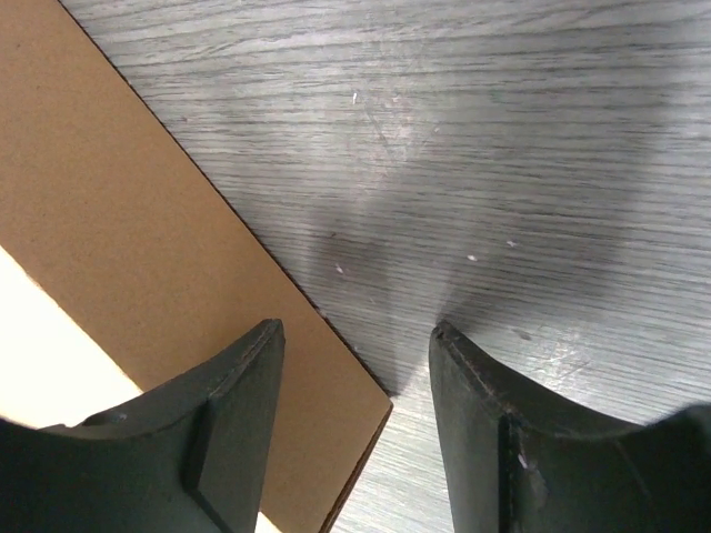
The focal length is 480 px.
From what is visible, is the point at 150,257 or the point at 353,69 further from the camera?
the point at 150,257

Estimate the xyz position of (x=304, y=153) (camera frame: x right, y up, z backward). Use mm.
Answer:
(-14, 31, -135)

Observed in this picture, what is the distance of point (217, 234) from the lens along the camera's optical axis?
0.154 m

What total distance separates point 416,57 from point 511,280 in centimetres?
6.1

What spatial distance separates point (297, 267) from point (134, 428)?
100 millimetres

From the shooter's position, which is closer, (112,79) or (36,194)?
(36,194)

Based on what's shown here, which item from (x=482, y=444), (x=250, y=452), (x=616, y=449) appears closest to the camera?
(x=616, y=449)

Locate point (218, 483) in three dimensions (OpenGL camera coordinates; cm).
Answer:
(-2.4, -3.8, -8.3)

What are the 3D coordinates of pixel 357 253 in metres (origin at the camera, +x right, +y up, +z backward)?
(0.001, 0.004, -0.147)

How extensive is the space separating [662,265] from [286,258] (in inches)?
4.29

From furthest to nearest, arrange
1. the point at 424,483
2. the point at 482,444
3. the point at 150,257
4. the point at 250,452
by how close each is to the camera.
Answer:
the point at 424,483
the point at 150,257
the point at 250,452
the point at 482,444

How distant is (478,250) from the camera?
0.126 meters

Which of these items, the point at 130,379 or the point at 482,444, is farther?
the point at 130,379

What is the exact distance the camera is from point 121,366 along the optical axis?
0.402 ft

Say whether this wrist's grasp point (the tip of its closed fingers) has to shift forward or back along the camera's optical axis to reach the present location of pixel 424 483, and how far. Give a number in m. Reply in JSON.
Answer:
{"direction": "forward", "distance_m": 0.054}

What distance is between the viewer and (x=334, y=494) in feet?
0.494

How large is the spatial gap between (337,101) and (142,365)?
0.085m

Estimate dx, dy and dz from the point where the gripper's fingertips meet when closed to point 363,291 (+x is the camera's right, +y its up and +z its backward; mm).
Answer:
(3, 12, -6)

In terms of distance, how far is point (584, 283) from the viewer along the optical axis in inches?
4.61

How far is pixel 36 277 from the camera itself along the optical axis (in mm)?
117

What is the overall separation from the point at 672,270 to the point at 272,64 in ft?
0.353

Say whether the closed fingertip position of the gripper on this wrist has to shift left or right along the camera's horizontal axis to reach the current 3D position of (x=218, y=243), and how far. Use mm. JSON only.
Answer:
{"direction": "left", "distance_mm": 43}

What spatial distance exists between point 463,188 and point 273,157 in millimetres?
57

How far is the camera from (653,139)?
0.093 metres

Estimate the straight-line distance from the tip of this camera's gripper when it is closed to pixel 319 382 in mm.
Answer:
25

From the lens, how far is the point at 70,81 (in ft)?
0.454

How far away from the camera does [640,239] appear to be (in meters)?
0.105
